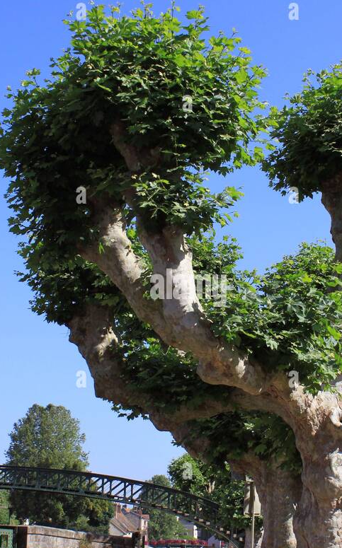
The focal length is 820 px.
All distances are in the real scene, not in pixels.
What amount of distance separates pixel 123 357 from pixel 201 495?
123 feet

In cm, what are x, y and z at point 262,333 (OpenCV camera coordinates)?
(148, 97, 1320)

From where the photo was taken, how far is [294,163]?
16.9 m

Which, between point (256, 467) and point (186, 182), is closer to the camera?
point (186, 182)

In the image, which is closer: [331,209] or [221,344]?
[221,344]

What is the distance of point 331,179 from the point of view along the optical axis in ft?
54.1

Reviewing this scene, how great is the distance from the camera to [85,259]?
51.4 ft

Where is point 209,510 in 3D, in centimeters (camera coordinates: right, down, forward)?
(191, 1164, 3961)

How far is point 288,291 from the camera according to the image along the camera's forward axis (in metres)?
13.8

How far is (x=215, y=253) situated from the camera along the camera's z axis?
54.4ft

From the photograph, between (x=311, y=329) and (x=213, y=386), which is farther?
(x=213, y=386)

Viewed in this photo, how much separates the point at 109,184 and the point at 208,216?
170cm

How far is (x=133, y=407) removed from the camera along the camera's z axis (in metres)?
17.6

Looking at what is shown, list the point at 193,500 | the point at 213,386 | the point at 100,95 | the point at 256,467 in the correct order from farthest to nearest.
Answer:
the point at 193,500 > the point at 256,467 > the point at 213,386 > the point at 100,95

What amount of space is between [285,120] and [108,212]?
193 inches

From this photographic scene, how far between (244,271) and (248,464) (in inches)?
429

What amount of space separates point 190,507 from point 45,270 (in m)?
28.4

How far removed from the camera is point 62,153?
45.9 ft

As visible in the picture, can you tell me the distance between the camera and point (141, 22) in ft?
42.8

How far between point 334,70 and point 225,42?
398cm

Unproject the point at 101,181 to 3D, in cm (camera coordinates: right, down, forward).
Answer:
(-118, -157, 1405)

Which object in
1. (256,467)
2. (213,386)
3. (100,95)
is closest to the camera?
(100,95)

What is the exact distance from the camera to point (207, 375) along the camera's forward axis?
13439 millimetres
